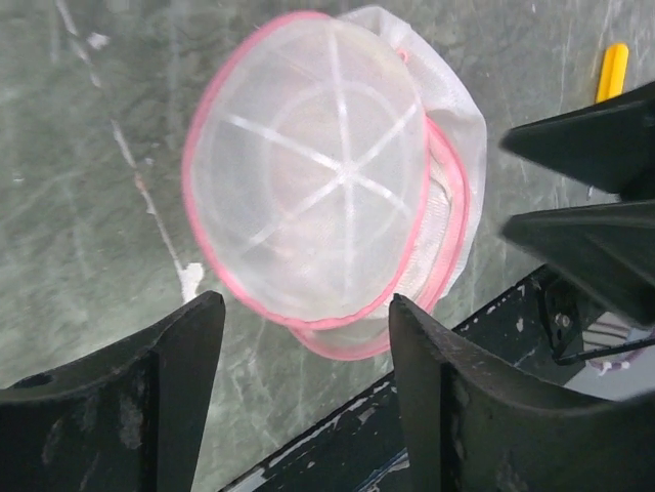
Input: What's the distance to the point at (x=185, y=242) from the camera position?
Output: 24.2 cm
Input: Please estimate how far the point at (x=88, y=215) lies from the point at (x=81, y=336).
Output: 6.1 cm
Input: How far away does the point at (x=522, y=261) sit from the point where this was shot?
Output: 38.6 cm
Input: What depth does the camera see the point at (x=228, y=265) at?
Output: 21.8 cm
